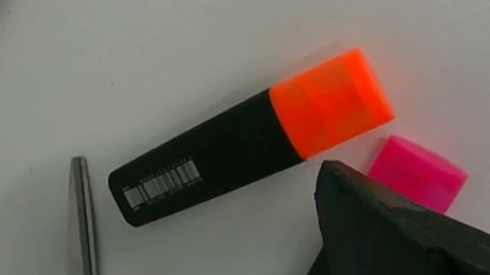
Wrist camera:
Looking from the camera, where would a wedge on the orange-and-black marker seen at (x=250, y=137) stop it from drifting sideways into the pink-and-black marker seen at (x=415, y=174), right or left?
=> right
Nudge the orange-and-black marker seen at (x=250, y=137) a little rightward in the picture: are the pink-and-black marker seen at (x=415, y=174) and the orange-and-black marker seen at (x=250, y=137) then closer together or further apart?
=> closer together
